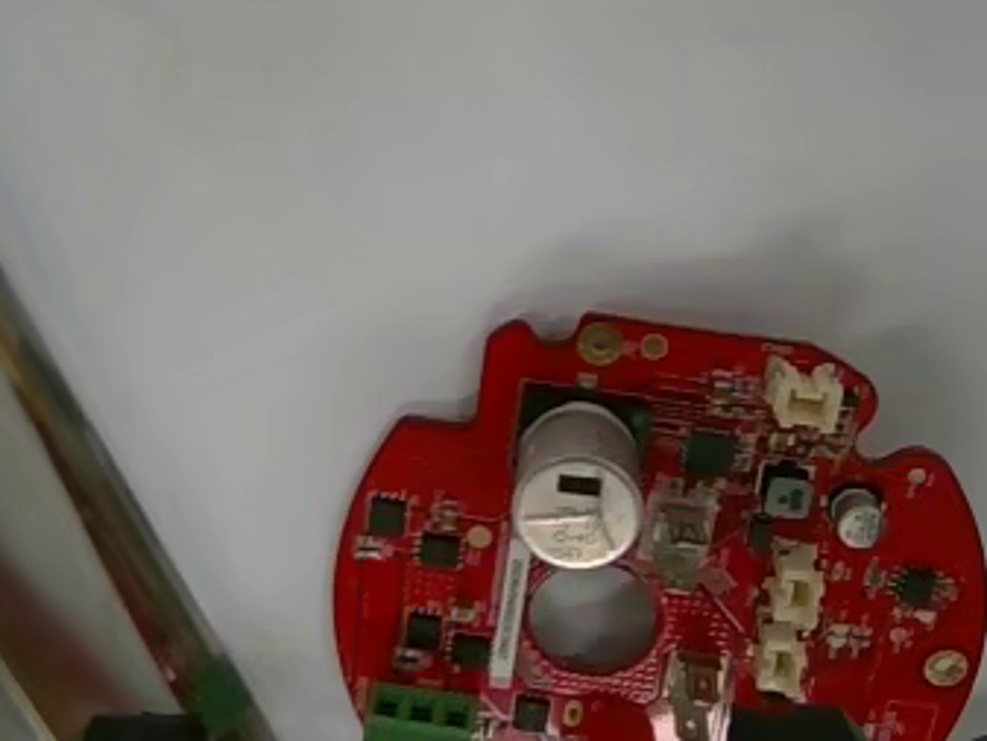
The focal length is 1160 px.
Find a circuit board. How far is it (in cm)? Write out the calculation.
Location: (765, 540)
Endpoints: (353, 507), (967, 694)
Size in pixels = √((967 - 353)² + (694 - 507)²) = 642 px
Actual size ≈ 9.0 cm
Distance from the camera = focal length · actual size / size in pixels = 1160 · 9.0 / 642 = 16.3 cm
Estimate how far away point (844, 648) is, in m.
0.160
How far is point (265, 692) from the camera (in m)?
0.169
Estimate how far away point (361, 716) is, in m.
0.169
